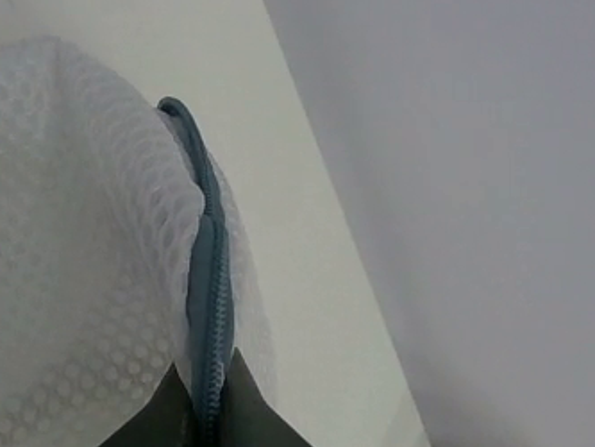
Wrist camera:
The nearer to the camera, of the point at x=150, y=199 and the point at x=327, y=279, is the point at x=150, y=199.
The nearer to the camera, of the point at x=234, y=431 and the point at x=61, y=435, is the point at x=234, y=431.
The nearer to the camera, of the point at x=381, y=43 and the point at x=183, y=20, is the point at x=183, y=20.
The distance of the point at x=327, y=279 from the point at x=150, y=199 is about 22.5 cm.
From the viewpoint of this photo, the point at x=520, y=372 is 42.3 cm away.
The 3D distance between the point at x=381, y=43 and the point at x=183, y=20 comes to 9.4 cm.
